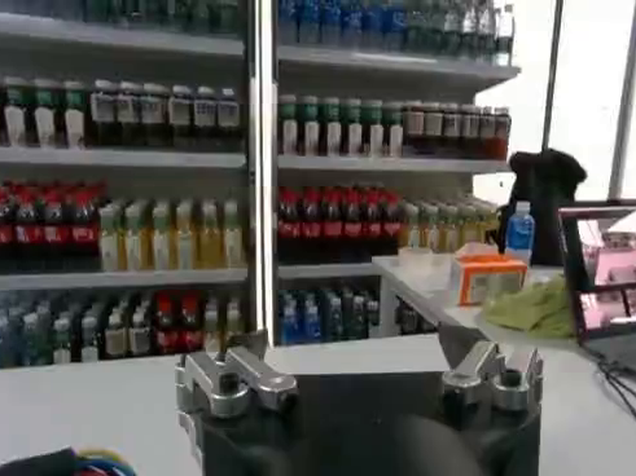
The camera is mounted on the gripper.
### Estimate how far from the lens the spot at pixel (610, 26) is. Use centimeters.
~222 cm

### Distance from camera to the spot at pixel (534, 75) minus distance to the spot at pixel (145, 264): what is it? Use centimeters.
~70 cm

### Which of the spot at pixel (194, 100) and the spot at pixel (381, 353) is at the greater distance from the camera?
the spot at pixel (194, 100)

### Based on this photo, what's the distance between the spot at pixel (194, 100) and the spot at pixel (145, 264)? Use centimeters.
~53 cm

### Need depth of the spot at pixel (202, 264) from the camera. Use centimeters.
~140 cm

